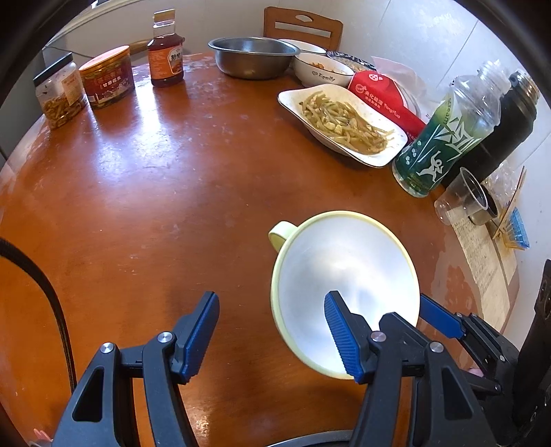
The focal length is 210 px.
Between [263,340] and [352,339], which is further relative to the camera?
[263,340]

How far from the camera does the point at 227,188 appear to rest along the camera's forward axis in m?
0.191

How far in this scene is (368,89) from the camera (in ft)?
0.808

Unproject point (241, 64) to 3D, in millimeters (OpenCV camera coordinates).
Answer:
(-52, -291, 256)

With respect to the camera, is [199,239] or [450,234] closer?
[199,239]

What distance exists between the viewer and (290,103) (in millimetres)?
220

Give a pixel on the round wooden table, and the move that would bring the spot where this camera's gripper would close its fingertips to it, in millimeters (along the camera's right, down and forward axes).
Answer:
[155,193], offset (-112, -80, 46)

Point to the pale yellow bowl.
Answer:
(344,292)

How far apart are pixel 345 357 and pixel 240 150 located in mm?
214

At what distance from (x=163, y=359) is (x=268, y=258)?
0.120 metres

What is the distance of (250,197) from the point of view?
19.2 cm

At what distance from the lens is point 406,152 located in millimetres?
213

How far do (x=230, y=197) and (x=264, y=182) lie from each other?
37 mm

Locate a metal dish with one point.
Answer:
[310,442]

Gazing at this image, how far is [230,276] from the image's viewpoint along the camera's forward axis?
159 mm

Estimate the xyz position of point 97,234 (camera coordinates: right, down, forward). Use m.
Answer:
(-0.166, -0.005, 0.148)

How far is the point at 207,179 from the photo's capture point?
7.57 inches

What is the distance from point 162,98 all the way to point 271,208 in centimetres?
26.4

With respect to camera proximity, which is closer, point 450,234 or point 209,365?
point 209,365

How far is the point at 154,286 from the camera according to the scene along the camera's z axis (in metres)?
0.144
